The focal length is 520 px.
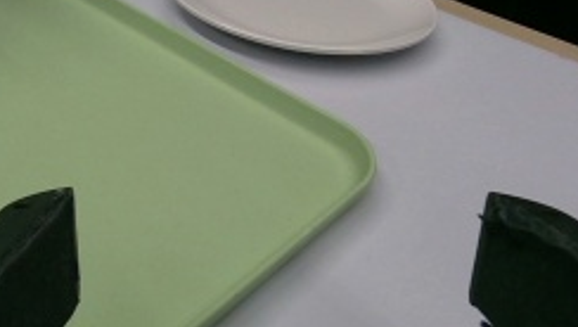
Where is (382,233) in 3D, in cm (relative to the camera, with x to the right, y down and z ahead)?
(4.0, 3.1, 23.4)

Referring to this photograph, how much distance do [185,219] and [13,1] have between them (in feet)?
0.768

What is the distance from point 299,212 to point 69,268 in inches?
5.86

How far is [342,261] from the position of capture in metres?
0.217

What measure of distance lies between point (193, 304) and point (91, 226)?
5.6 cm

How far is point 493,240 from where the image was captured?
3.63 inches

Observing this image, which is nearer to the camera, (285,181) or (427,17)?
(285,181)

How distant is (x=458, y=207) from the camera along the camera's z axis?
0.256 m

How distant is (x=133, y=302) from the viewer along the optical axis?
18.1cm

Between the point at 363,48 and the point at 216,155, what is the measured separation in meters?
0.141

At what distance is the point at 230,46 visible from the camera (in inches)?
13.39

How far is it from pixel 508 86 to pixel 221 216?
229 millimetres

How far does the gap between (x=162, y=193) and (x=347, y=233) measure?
0.273 ft

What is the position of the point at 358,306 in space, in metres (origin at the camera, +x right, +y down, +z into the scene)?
(0.026, 0.055, 0.201)

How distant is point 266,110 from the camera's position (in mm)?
284

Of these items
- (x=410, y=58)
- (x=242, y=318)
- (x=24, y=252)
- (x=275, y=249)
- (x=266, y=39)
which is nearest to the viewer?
(x=24, y=252)

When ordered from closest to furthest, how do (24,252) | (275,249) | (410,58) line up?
(24,252), (275,249), (410,58)

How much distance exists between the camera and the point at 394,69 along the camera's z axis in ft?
1.147

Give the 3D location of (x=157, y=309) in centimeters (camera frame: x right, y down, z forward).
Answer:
(-4.7, 5.3, 18.0)

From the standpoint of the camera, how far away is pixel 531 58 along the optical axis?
1.292 feet

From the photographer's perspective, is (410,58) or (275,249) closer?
(275,249)

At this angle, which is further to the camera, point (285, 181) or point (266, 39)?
point (266, 39)

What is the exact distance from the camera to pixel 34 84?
0.884ft
